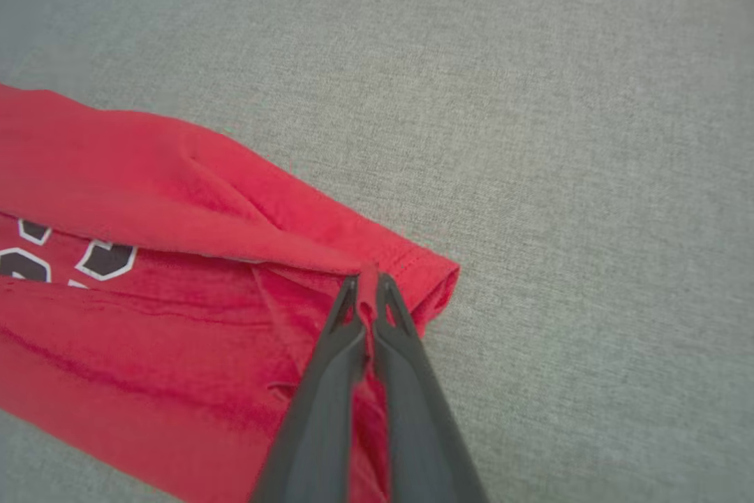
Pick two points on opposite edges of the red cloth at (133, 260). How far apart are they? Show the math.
Physical size ≈ 15.1 cm
Endpoints: (46, 430), (202, 128)
Size in pixels = sqrt((202 - 46)^2 + (430 - 128)^2) = 340 px
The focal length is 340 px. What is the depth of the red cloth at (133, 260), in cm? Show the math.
Depth = focal length * physical size / size in pixels = 340 * 15.1 / 340 = 15.1 cm
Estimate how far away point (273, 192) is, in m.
0.150
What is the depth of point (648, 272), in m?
0.136
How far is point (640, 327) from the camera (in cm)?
13.0
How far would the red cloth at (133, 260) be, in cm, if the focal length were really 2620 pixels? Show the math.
Depth = focal length * physical size / size in pixels = 2620 * 15.1 / 340 = 116.4 cm
